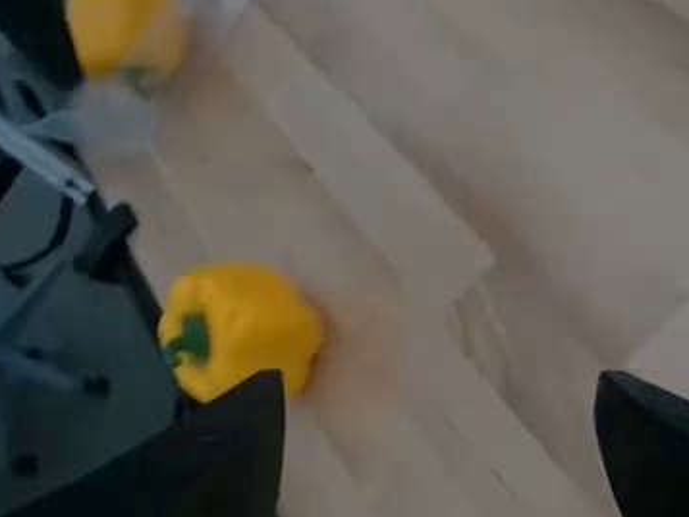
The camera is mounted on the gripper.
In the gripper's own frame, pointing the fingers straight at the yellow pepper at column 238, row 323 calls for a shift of 8 cm to the left and 7 cm down.
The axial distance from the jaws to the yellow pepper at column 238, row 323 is 18 cm.
